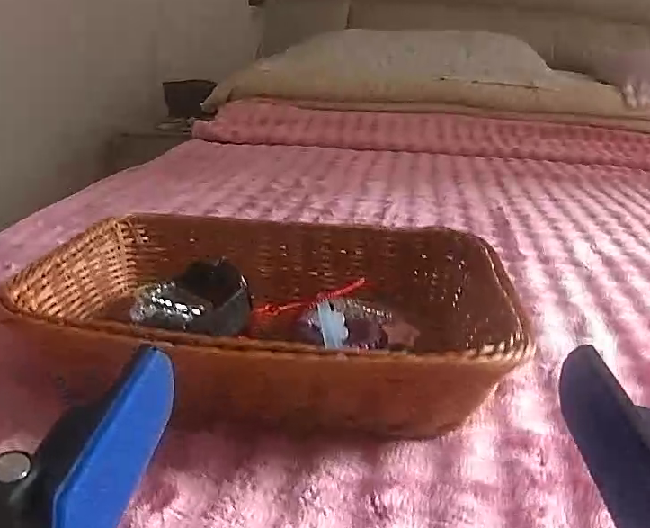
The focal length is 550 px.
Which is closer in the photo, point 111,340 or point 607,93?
point 111,340

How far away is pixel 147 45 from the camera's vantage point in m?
1.94

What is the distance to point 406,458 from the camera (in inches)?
10.29

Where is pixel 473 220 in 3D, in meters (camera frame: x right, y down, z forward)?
(0.169, -0.048, 0.618)

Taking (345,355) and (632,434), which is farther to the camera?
(345,355)

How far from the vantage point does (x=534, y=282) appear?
45.5 cm

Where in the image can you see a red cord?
(311, 301)

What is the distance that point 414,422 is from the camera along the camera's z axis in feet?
0.86

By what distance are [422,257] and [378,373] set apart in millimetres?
173

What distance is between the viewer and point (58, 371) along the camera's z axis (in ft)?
0.93

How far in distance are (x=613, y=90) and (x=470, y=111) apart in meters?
0.36

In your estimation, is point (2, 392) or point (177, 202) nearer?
point (2, 392)

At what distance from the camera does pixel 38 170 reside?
1.45 metres

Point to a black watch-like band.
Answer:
(212, 299)

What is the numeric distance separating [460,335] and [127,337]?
0.643 ft

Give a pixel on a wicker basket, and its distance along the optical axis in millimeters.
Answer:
(284, 393), 259 millimeters

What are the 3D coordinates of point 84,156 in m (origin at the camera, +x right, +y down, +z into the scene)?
(-0.790, -0.334, 1.663)

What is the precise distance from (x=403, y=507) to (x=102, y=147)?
1796mm

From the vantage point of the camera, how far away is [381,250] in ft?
1.31

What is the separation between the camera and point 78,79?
1562 millimetres
